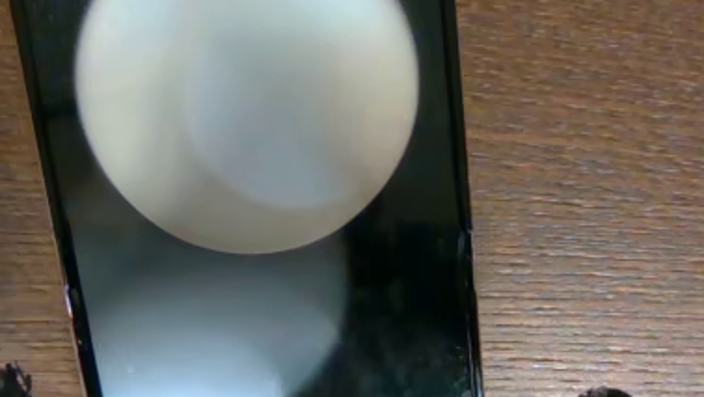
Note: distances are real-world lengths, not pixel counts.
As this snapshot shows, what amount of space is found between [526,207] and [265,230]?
0.051 meters

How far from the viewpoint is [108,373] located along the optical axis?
0.110 meters

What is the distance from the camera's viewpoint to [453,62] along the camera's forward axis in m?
0.112

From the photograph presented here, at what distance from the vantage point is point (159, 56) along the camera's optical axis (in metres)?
0.102

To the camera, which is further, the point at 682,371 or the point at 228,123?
the point at 682,371

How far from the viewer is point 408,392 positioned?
11.9cm

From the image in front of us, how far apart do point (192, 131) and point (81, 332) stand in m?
0.043

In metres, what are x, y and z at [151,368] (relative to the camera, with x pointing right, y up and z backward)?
(-0.038, -0.032, -0.111)

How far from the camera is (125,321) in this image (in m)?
0.109

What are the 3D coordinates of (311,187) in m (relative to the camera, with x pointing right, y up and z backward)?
(-0.007, 0.002, -0.110)

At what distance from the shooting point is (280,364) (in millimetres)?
114

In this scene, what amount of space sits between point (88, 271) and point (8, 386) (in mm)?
25

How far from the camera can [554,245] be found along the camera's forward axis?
121 mm

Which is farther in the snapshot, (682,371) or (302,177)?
(682,371)

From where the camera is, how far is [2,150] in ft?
0.335

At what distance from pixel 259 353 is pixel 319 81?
0.052 metres

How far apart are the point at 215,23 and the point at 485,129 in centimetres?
5.3

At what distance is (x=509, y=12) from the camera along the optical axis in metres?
0.114

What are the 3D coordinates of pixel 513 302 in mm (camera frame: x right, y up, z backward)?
(32, -21, -121)
